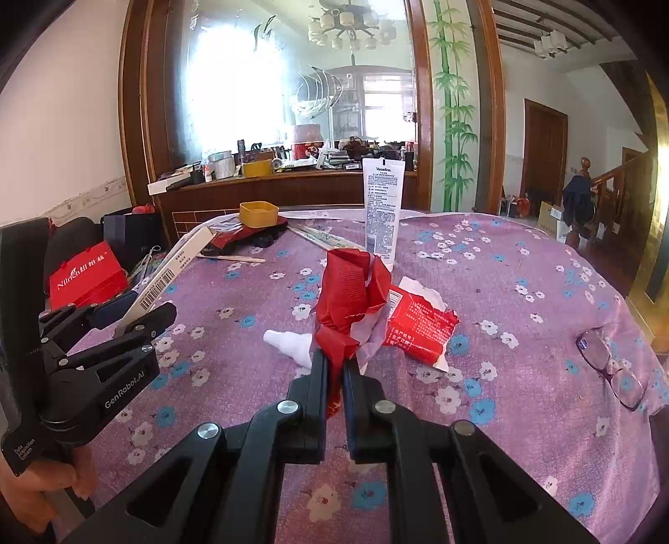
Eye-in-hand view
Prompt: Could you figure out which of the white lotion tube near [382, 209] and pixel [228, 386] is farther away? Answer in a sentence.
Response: The white lotion tube near [382, 209] sits farther back.

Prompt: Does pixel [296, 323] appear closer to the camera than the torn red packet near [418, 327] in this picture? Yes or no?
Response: No.

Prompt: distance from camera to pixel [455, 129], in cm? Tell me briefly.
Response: 71.2 cm or so.

